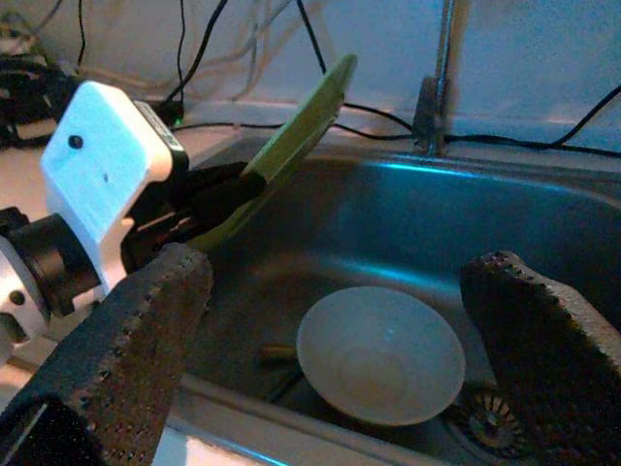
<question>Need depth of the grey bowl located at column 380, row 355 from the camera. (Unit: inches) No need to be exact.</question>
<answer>16 in</answer>
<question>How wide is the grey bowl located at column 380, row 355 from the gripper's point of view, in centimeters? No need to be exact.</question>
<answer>17 cm</answer>
